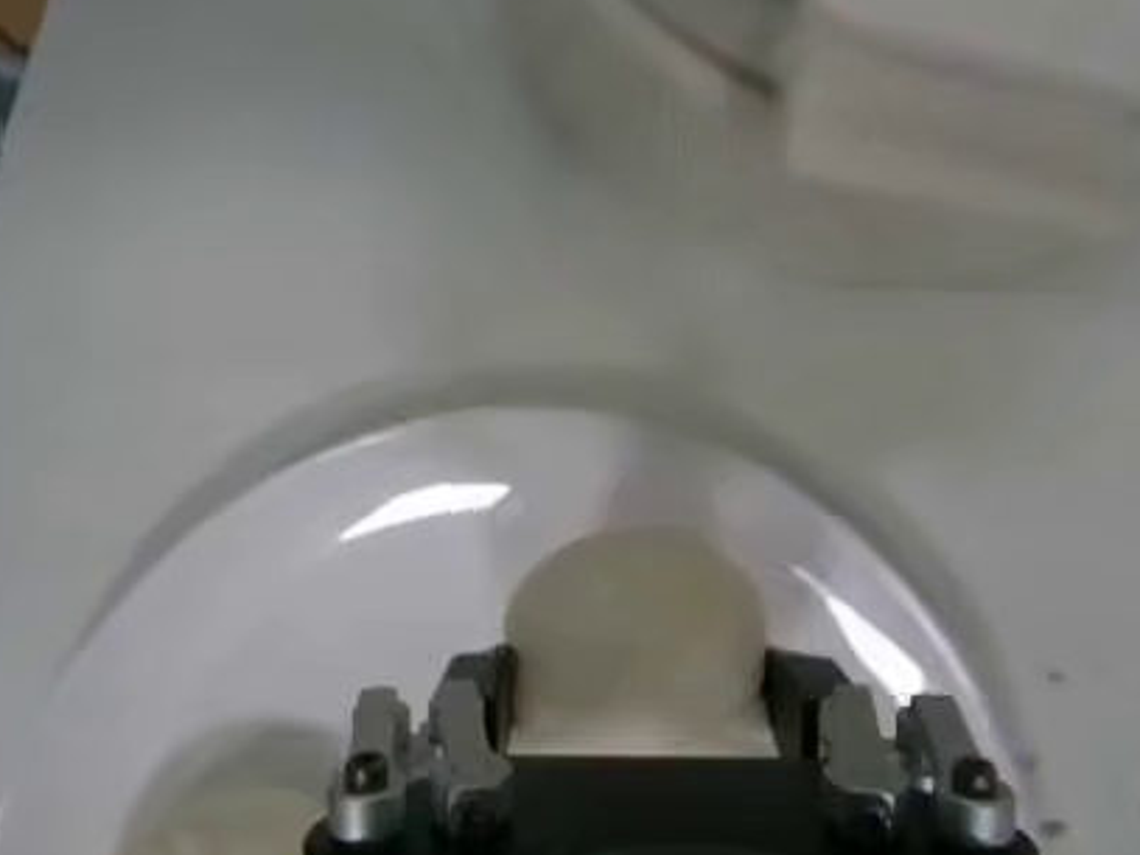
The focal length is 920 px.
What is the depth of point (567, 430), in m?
0.298
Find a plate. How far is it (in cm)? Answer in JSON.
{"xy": [253, 609], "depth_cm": 29.1}
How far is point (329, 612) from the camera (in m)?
0.296
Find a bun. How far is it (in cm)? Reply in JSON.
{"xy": [634, 620], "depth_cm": 22.5}
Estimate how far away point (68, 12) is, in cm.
34.9
